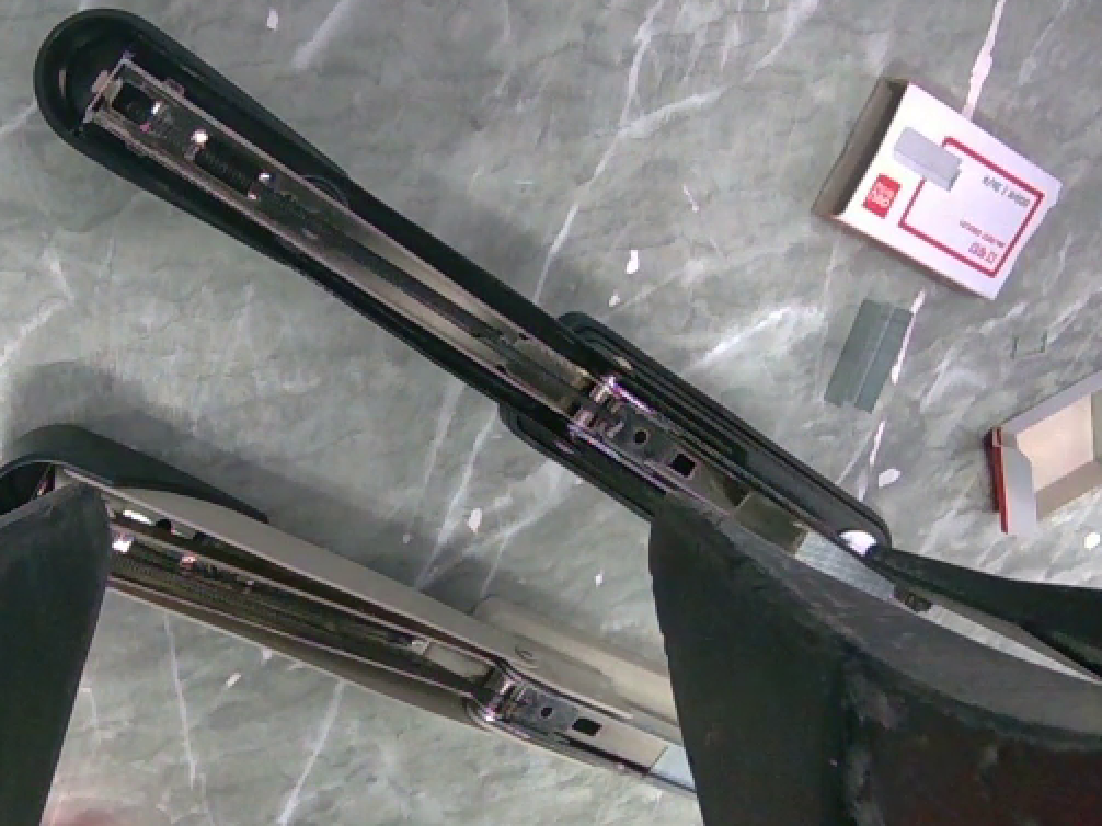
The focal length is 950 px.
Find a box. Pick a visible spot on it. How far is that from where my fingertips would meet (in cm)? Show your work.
Where the fingertips would meet: pixel (375, 500), depth ≈ 14.9 cm
Box: pixel (930, 187), depth ≈ 25.8 cm
Ahead = object depth - fingertip depth = 25.8 - 14.9 = 10.9 cm
Right of the fingertips ≈ 14.8 cm
Down from the fingertips ≈ -7.3 cm
Straight-line distance = sqrt(ahead^2 + right^2 + down^2) = sqrt(10.9^2 + 14.8^2 + (-7.3)^2) = 19.8 cm
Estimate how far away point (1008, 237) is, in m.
0.272
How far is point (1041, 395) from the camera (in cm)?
31.7
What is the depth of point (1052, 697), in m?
0.071
